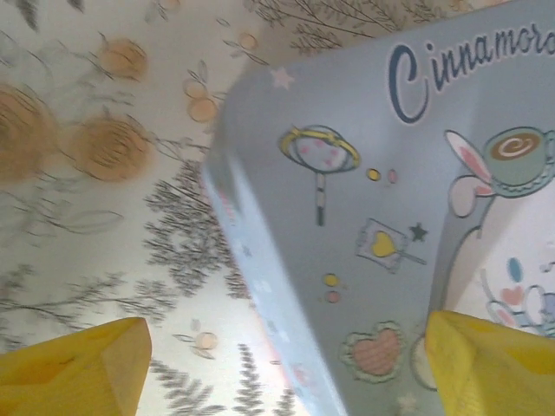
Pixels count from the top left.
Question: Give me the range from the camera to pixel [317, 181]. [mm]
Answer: about 87 mm

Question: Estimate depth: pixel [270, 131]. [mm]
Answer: about 84 mm

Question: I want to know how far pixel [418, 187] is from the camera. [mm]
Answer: about 97 mm

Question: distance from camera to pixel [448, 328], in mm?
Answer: about 82 mm

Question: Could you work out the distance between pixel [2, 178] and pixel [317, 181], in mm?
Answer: about 121 mm

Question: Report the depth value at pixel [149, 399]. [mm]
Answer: about 136 mm

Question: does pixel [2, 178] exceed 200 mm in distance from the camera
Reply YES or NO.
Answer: NO

